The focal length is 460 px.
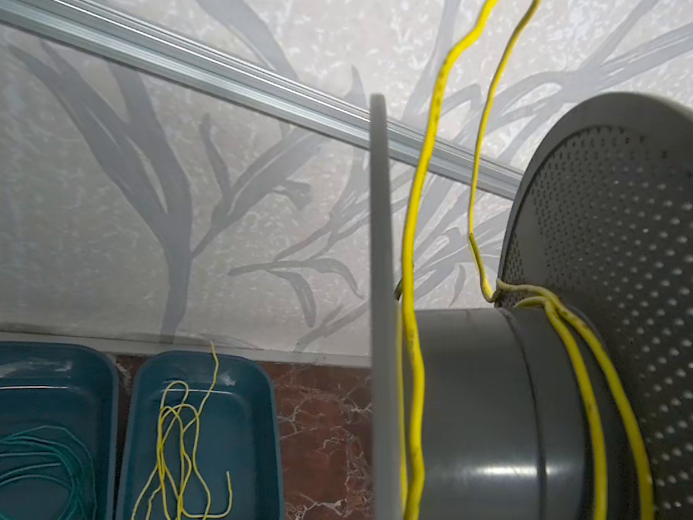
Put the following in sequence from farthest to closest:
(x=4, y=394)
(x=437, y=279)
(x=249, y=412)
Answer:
1. (x=437, y=279)
2. (x=249, y=412)
3. (x=4, y=394)

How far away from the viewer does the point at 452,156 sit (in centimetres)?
56.4

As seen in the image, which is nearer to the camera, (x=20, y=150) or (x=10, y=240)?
(x=20, y=150)

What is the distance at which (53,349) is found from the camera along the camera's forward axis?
21.50 inches

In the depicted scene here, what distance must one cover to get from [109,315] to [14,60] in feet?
1.011

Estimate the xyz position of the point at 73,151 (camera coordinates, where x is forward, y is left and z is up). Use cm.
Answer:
(50.7, 27.1, 9.8)

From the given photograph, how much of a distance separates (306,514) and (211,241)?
0.349m

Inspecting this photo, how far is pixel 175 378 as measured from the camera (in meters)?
0.610

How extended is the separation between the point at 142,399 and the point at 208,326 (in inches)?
6.04

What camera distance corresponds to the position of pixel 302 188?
1.950ft

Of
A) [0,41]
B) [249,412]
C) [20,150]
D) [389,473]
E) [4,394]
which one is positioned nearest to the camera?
[389,473]

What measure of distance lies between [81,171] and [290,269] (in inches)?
10.50

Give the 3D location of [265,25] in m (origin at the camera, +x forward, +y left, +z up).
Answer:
(0.468, 0.073, 0.205)

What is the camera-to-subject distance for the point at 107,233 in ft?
1.883

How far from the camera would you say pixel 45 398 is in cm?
56.0

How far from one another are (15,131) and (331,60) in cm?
30.8

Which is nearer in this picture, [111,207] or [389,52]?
[389,52]

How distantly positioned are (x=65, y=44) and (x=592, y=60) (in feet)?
1.839

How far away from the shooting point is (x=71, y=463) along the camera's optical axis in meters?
0.519

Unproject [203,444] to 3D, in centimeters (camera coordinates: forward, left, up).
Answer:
(58.7, 17.8, -22.1)

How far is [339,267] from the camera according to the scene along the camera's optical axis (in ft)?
2.283

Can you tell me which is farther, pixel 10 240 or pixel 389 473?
pixel 10 240

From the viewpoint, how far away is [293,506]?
0.577 meters
